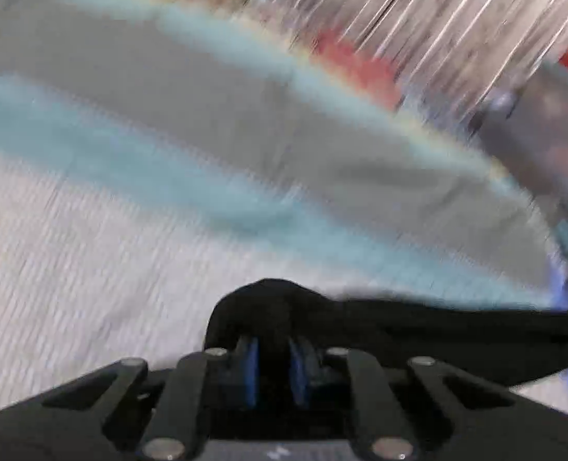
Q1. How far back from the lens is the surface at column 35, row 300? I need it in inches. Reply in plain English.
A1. About 9.7 inches from the camera.

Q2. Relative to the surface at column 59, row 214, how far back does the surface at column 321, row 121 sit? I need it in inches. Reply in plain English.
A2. Something like 8.7 inches.

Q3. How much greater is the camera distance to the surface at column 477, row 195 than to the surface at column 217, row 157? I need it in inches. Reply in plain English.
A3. My estimate is 5.7 inches.

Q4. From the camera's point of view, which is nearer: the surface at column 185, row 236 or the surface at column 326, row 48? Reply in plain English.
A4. The surface at column 185, row 236 sits closer.

